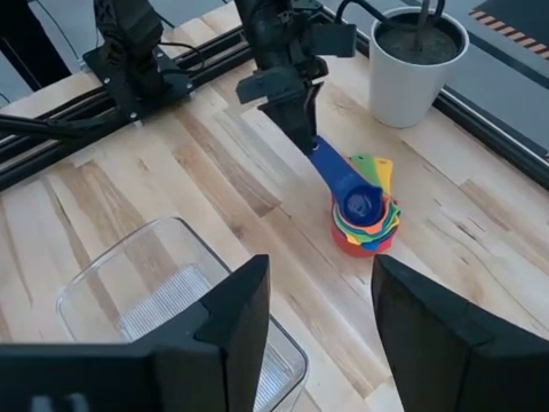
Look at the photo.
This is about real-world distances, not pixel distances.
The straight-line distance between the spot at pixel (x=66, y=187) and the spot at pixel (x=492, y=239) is 63 cm.
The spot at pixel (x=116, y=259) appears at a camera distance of 52 cm.
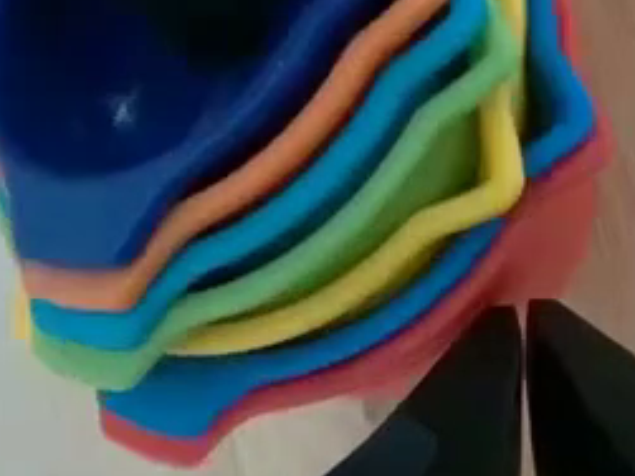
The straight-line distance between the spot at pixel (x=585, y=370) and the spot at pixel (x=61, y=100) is 8 cm.
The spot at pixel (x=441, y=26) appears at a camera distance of 9 cm.
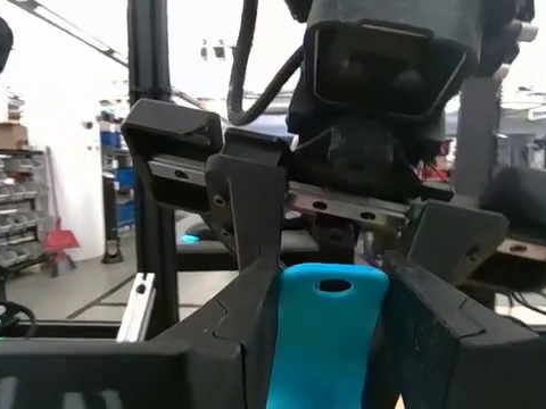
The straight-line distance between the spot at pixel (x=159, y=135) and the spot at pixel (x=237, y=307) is 10 cm.
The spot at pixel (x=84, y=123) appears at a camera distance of 357 cm.
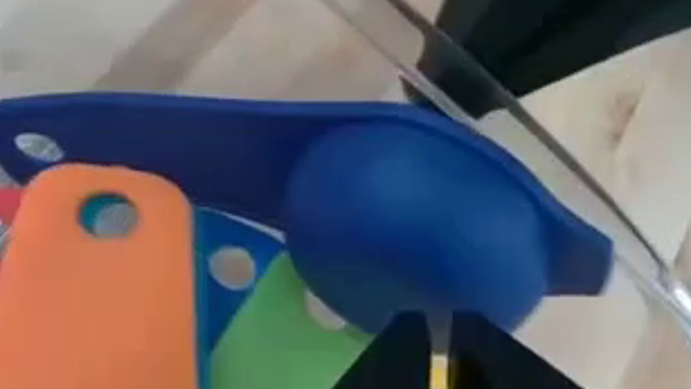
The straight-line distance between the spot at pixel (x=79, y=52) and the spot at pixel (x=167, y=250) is 9 cm.
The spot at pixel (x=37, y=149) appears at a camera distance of 15 cm.
